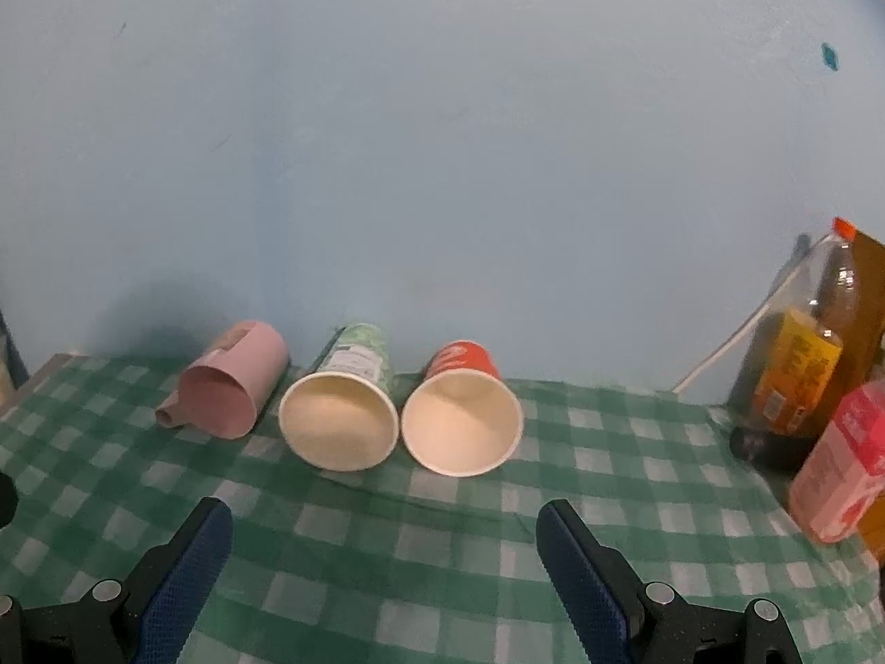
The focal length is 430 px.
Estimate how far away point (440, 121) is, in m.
0.291
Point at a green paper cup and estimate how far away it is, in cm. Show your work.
Pixel: (340, 419)
Edges: (278, 409), (389, 392)
Apparent size = √((389 − 278)² + (409 − 392)²) = 112 px
Physical size ≈ 8.2 cm
Depth = focal length × physical size ÷ apparent size = 430 × 8.2 ÷ 112 = 31.5 cm
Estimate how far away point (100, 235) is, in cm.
37.1
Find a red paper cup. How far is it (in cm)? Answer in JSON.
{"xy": [462, 419], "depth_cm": 37.1}
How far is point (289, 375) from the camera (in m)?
0.429
